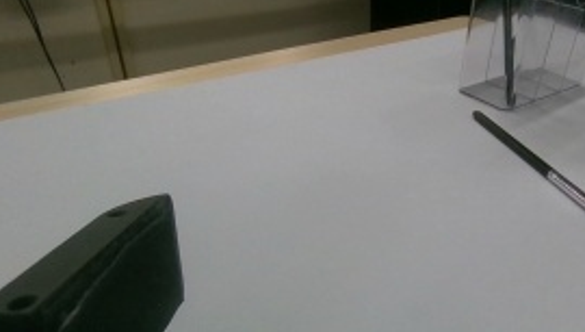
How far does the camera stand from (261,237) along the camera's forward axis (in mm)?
263

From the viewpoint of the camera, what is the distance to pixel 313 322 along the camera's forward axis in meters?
0.212

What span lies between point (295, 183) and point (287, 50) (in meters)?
0.335

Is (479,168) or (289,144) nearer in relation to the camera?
(479,168)

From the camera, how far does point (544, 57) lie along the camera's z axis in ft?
1.259

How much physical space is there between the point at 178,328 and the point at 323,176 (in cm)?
13.9

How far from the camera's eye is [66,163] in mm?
336

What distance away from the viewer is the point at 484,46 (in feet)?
1.283

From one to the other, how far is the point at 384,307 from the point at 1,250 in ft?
0.655

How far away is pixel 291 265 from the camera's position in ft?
0.798

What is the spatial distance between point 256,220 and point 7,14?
4.224 feet

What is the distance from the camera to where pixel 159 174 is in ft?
1.052

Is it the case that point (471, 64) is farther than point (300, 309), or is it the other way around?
point (471, 64)

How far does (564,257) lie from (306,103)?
0.804 feet

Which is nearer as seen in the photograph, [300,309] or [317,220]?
[300,309]

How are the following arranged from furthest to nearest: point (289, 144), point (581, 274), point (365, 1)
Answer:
point (365, 1) > point (289, 144) > point (581, 274)

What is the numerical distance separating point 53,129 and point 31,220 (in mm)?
114

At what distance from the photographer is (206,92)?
1.425 ft

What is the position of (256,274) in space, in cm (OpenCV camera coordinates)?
(-1.7, 5.5, 23.9)

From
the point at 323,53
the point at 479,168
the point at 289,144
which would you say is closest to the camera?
the point at 479,168

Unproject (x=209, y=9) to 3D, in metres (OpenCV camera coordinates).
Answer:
(-0.259, -0.496, 1.560)

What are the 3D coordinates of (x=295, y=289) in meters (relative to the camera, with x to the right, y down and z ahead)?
(0.002, 0.060, 0.229)

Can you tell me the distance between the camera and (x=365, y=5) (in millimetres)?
1845
